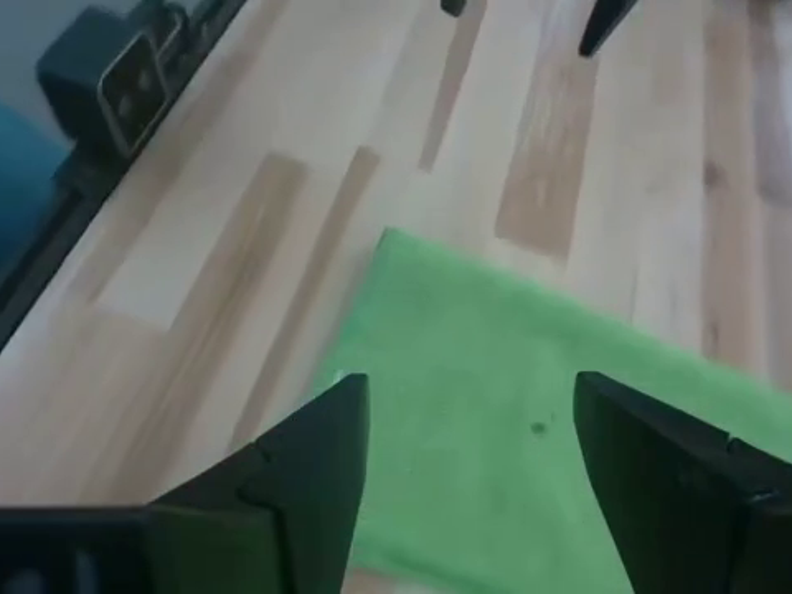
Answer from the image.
Find: distance between gripper tips and the lime green towel located at (x=472, y=345). In mm, please. Distance from the fingertips to the lime green towel located at (x=472, y=345): 155 mm.
